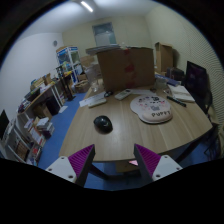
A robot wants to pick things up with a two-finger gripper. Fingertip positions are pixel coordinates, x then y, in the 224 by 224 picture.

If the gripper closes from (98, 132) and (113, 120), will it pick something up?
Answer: Yes

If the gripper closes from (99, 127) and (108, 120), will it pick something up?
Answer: No

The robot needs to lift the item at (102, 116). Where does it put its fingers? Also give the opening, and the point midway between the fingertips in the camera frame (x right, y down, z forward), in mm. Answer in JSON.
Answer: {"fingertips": [[96, 129], [111, 119]], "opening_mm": 85, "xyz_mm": [-36, 56, 381]}

